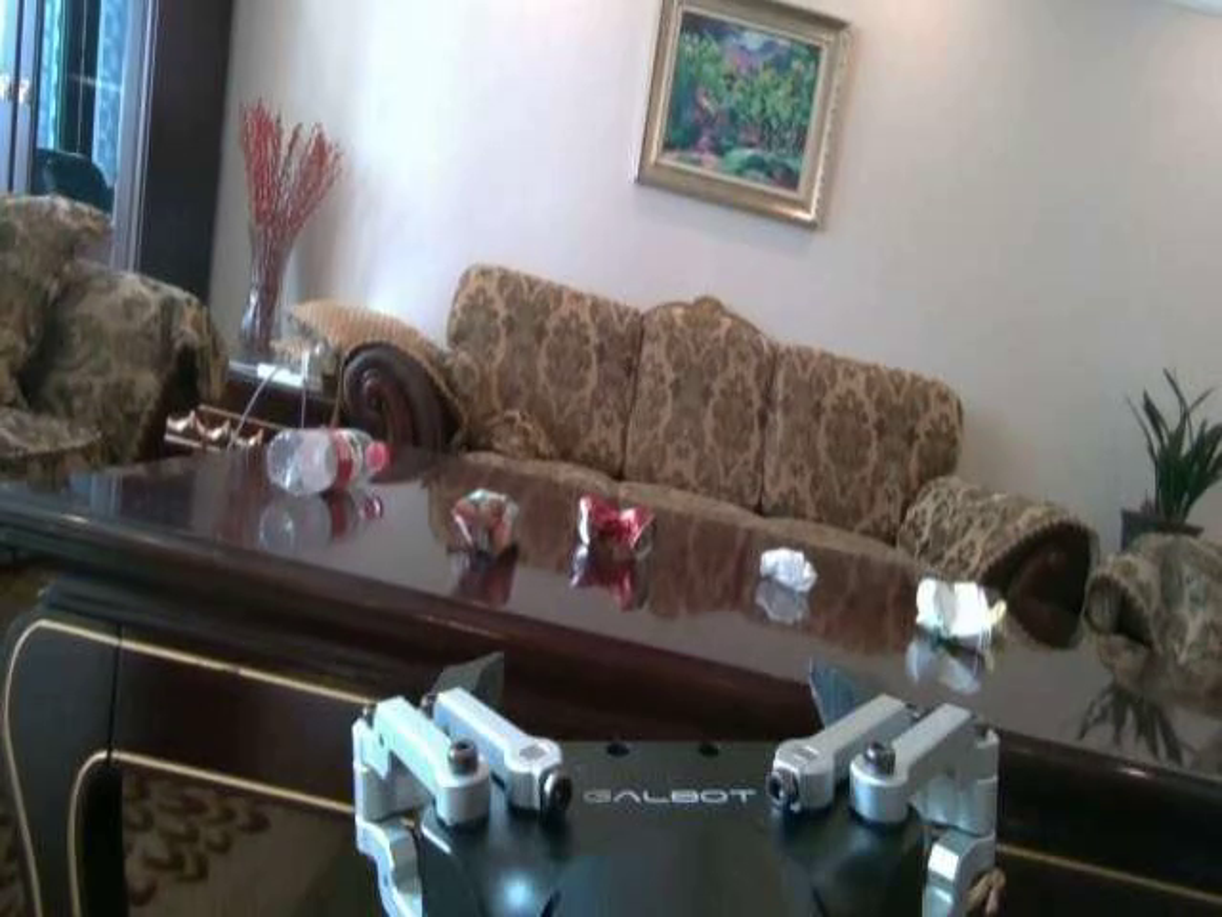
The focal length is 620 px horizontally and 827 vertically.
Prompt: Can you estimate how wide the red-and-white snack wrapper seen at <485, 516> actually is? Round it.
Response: 7 cm

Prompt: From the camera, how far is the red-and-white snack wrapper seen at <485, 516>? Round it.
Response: 71 cm

